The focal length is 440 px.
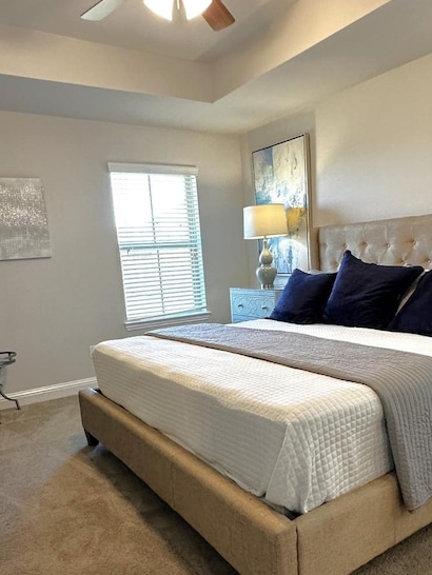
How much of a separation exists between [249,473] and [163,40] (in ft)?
10.3

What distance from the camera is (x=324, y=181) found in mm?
4009

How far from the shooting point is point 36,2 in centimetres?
290

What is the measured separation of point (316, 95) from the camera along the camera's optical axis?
12.5ft

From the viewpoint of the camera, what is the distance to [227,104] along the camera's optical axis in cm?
396

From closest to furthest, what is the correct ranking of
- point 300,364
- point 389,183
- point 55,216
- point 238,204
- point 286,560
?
point 286,560
point 300,364
point 389,183
point 55,216
point 238,204

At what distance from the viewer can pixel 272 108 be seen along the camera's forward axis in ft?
13.5

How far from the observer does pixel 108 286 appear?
4340 millimetres

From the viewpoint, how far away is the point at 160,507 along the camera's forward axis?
2063 millimetres

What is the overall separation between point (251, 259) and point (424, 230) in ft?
7.65

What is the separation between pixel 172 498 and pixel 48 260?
284cm

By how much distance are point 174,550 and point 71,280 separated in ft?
9.58

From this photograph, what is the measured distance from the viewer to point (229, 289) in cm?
492

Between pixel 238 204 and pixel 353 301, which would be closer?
pixel 353 301

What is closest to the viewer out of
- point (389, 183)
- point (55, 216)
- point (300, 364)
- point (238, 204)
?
point (300, 364)

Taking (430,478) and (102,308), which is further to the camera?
(102,308)

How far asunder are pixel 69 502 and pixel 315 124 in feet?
11.6

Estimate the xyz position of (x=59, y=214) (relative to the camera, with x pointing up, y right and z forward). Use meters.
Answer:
(0.62, -1.36, 4.10)

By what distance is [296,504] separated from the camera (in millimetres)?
1273

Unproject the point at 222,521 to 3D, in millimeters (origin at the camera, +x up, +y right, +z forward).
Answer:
(-804, 24, 1422)

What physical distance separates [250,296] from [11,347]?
2.13 meters

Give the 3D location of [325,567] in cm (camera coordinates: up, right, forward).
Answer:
(-89, 35, 128)

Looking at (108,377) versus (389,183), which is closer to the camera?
(108,377)
